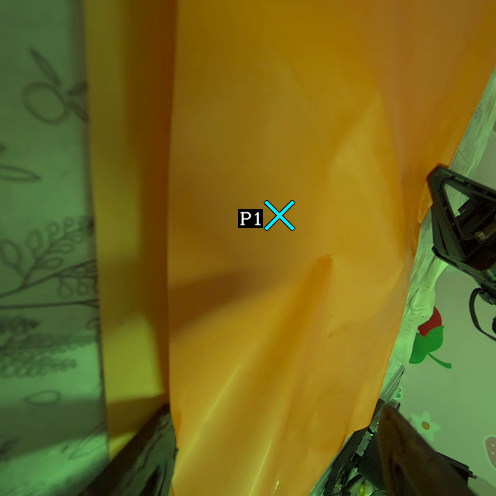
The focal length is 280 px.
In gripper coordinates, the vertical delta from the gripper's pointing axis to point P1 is 6 centimeters up.
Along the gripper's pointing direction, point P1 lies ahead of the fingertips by 3 centimeters.
